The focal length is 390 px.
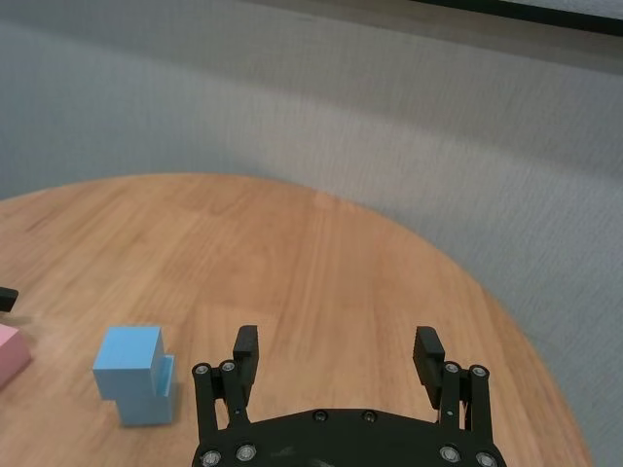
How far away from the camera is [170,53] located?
0.52m

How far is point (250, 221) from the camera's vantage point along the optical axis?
17.62 inches

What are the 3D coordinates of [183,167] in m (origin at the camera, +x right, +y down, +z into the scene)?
(-0.202, -0.107, 0.606)

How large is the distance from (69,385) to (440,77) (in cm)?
42.9

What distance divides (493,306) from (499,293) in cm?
14.1

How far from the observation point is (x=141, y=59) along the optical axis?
0.54m

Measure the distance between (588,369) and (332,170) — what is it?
430mm

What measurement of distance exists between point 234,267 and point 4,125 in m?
0.66

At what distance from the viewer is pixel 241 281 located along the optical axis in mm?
363

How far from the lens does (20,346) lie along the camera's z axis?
0.843 ft

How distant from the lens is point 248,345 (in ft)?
0.50

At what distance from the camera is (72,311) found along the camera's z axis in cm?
30.7

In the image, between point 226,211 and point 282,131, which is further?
point 282,131

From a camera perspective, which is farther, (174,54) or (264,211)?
(174,54)

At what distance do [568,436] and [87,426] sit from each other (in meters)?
0.33

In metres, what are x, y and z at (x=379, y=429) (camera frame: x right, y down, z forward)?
(0.018, 0.052, 0.103)

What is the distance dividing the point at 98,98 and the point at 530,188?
0.63m

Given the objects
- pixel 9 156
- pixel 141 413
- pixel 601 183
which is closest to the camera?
pixel 141 413

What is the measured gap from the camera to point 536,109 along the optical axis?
38.5 centimetres

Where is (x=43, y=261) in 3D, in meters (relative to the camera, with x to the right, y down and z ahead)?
(-0.247, 0.023, 0.350)

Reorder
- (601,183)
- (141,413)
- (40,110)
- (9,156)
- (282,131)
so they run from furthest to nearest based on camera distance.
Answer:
(9,156) > (40,110) > (282,131) > (601,183) > (141,413)

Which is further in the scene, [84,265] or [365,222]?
[365,222]

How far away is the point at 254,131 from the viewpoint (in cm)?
52.5
